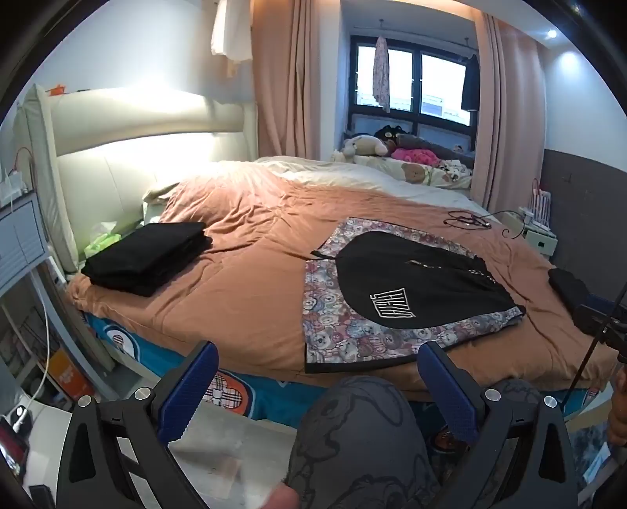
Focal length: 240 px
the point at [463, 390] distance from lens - 6.5 centimeters.
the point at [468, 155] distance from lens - 161.8 centimeters.
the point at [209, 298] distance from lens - 42.7 centimeters.
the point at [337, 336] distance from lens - 35.7 centimeters.
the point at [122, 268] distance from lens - 36.8 centimeters.
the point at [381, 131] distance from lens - 203.9 centimeters.
